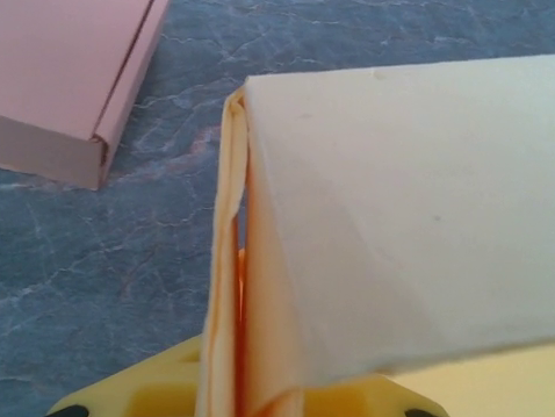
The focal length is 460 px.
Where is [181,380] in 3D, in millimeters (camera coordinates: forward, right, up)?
(71, -15, -27)

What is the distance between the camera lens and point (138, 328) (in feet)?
0.621

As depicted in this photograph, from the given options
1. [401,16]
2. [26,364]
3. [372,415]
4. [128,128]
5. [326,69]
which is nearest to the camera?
[372,415]

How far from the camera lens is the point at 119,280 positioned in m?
0.194

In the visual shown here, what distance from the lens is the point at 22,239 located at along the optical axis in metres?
0.186

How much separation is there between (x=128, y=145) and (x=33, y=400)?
11.9 cm

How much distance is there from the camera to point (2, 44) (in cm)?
17.5

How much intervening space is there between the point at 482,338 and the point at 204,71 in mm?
230

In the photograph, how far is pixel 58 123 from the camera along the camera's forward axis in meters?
0.170

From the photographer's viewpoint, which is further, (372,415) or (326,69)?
(326,69)

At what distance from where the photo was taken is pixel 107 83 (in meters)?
0.185

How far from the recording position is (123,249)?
0.200 m

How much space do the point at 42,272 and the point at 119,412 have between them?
0.144 m

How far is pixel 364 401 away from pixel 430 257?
0.023 m

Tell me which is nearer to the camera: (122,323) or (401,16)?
(122,323)

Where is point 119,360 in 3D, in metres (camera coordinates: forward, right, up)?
(0.182, -0.064, -0.061)

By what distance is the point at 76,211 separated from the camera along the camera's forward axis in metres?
0.200

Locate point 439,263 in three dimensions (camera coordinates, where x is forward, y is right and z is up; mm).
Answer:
(69, 24, -8)

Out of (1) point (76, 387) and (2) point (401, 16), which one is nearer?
(1) point (76, 387)

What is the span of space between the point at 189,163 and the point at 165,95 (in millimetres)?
43

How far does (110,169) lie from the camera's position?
0.214m

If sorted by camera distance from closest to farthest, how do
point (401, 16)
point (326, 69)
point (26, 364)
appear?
point (26, 364) < point (326, 69) < point (401, 16)

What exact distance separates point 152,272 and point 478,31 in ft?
1.076
